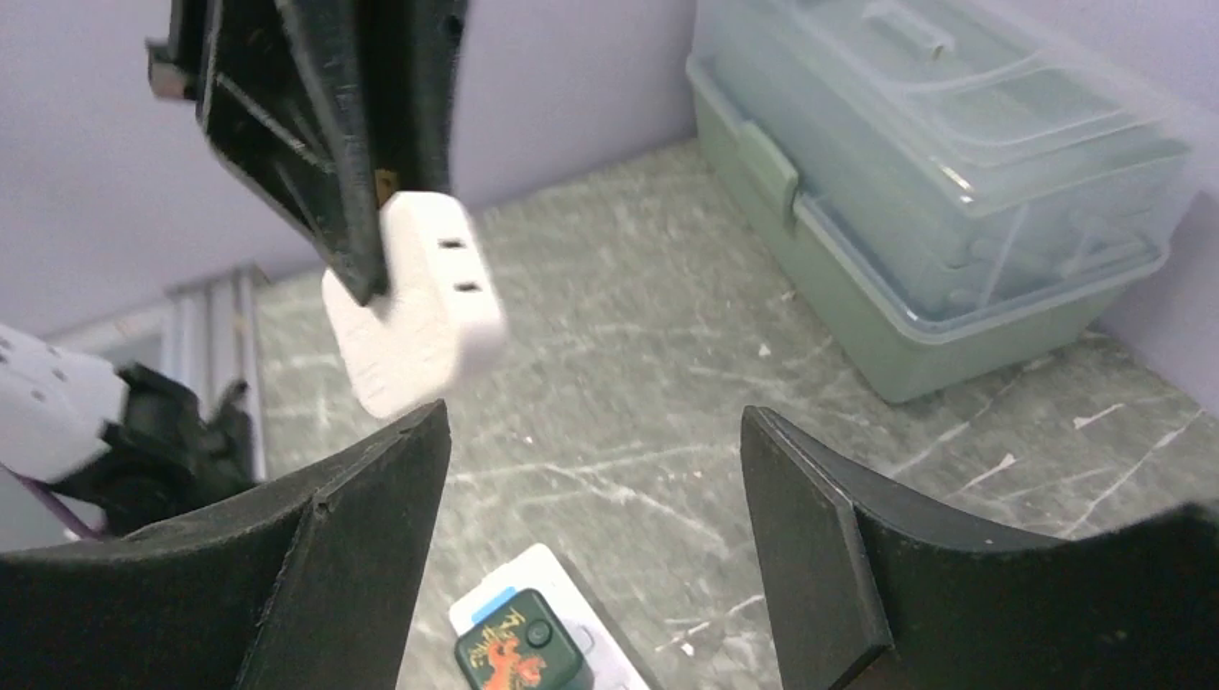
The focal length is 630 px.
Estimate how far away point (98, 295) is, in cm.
63.6
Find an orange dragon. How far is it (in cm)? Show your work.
Location: (531, 664)
Opposite edges: (489, 663), (544, 663)
Size in pixels = 544 - 489 = 55 px
True size ≈ 3.0 cm
Distance from the camera = focal length · true size / size in pixels = 630 · 3.0 / 55 = 34.4 cm
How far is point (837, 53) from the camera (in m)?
0.462
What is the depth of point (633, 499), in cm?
48.3
